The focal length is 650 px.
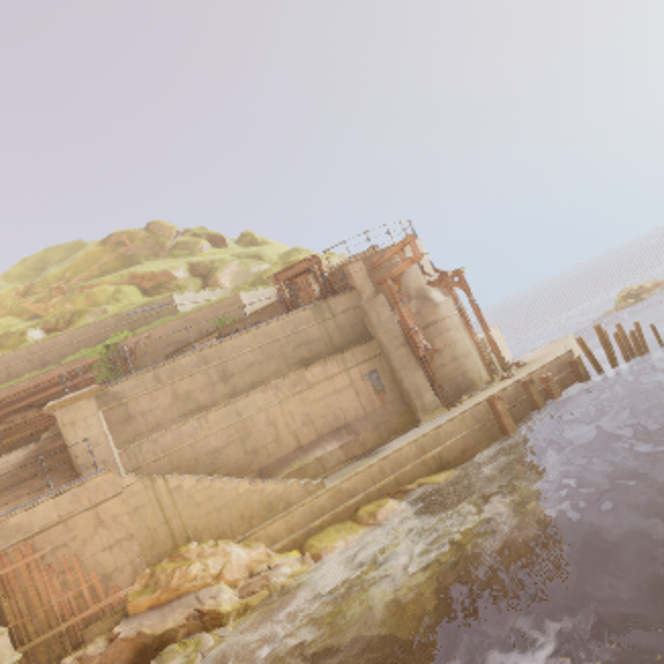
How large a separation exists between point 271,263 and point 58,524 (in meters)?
26.2

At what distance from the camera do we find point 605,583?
12259mm

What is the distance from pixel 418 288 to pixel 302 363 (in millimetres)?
6076

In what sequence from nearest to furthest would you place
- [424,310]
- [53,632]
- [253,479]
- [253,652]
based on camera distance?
[253,652] < [53,632] < [253,479] < [424,310]

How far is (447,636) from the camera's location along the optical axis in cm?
1312

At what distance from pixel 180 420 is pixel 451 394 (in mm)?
10348

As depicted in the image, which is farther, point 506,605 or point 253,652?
point 253,652

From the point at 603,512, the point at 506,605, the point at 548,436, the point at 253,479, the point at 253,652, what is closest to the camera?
the point at 506,605

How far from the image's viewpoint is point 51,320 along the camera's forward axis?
35.9 m

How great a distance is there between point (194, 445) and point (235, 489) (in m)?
3.12

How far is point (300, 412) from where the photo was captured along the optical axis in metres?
24.6

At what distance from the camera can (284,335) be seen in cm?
2504

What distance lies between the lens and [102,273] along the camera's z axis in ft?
141

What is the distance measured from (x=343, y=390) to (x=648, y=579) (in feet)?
48.5

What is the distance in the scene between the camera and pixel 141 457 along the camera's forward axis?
22526 millimetres

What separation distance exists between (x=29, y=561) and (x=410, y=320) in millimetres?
14436

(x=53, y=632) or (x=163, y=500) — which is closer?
(x=53, y=632)

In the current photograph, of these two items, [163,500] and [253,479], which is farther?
[253,479]

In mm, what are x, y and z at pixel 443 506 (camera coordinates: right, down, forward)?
(3714, 5504, 21791)

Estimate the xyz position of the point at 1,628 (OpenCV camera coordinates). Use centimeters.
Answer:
(-768, 684, 1776)

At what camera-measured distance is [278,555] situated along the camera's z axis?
20363mm

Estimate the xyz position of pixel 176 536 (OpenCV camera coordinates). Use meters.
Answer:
(-4.18, 5.54, 19.89)

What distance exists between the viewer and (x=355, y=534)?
2065 centimetres
